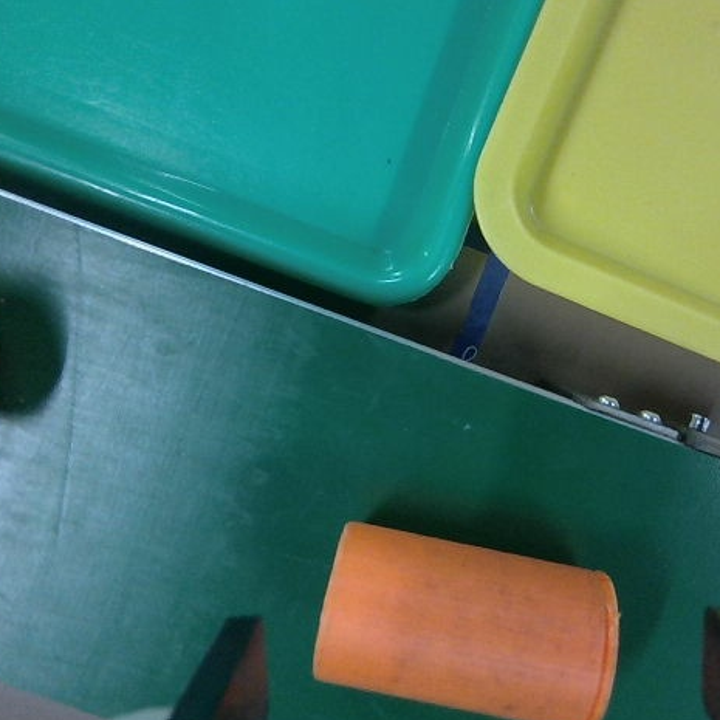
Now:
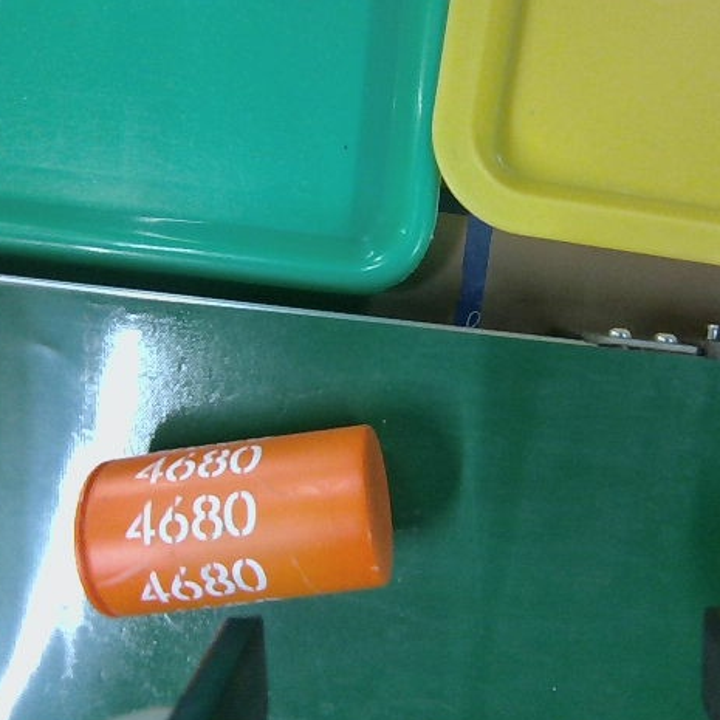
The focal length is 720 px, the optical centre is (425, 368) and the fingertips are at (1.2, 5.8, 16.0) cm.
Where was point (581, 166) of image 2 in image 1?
[606, 235]
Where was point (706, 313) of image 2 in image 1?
[690, 401]
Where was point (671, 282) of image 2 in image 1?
[665, 365]
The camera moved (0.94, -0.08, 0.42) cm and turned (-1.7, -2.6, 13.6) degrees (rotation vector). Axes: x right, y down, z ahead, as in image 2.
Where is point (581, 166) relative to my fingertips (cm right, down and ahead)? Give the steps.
Same point in image 1: (606, 235)
Lens distortion: small
Without the rotation = (606, 235) rotated by (1.7, 2.6, -13.6) degrees = (602, 168)
Parallax in x = 602 - 581 = 21 px
Pixels from centre = 602 - 425 = 177 px
Depth = (focal length * move right - pixels from centre * move ahead) / parallax = (720 * 0.94 - 177 * 0.42) / 21 = (676.8 - 74.34) / 21 = 602.46 / 21 = 28.7 cm
Right of the camera = (x - centre x) * depth / focal length = (581 - 425) * 28.7 / 720 = 6.2 cm
Down from the camera = (y - centre y) * depth / focal length = (166 - 368) * 28.7 / 720 = -8.1 cm
From the fingertips = (right, down, depth) - fingertips = (6.2, -8.1, 28.7) - (1.2, 5.8, 16.0) = (5.0, -13.9, 12.7) cm
Between the fingers? no
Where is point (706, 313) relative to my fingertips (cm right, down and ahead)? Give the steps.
Same point in image 1: (690, 401)
Lens distortion: small
Without the rotation = (690, 401) rotated by (1.7, 2.6, -13.6) degrees = (725, 312)
Parallax in x = 725 - 706 = 19 px
Pixels from centre = 725 - 425 = 300 px
Depth = (focal length * move right - pixels from centre * move ahead) / parallax = (720 * 0.94 - 300 * 0.42) / 19 = (676.8 - 126) / 19 = 550.8 / 19 = 29.0 cm
Right of the camera = (x - centre x) * depth / focal length = (706 - 425) * 29.0 / 720 = 11.3 cm
Down from the camera = (y - centre y) * depth / focal length = (313 - 368) * 29.0 / 720 = -2.2 cm
From the fingertips = (right, down, depth) - fingertips = (11.3, -2.2, 29.0) - (1.2, 5.8, 16.0) = (10.1, -8.0, 13.0) cm
Between the fingers? no
